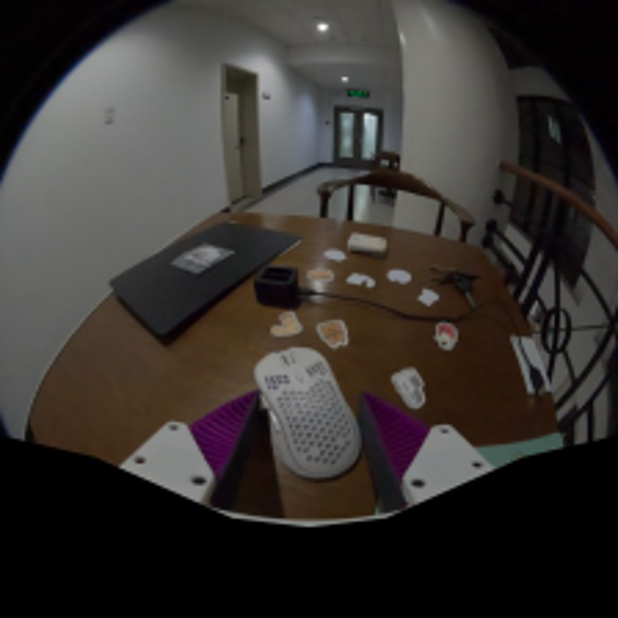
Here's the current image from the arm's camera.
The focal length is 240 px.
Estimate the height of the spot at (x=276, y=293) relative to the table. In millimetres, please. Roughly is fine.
18 millimetres

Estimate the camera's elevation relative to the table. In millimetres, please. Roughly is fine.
196 millimetres

